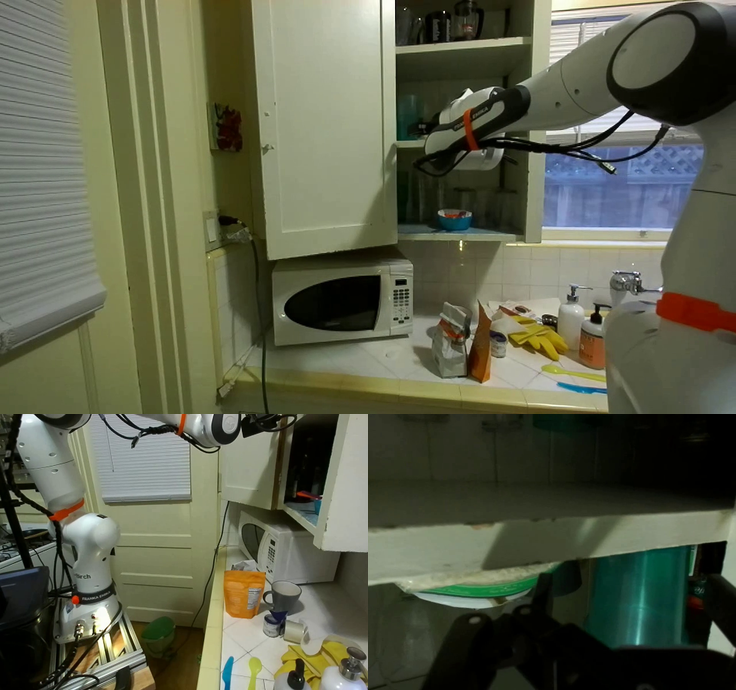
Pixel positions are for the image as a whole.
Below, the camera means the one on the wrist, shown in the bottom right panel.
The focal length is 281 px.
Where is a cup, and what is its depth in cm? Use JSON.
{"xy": [639, 598], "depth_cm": 19.4}
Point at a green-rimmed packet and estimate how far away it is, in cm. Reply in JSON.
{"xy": [480, 588], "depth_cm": 17.3}
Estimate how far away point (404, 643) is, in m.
0.290
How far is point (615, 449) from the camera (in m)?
0.464
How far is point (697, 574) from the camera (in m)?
0.369
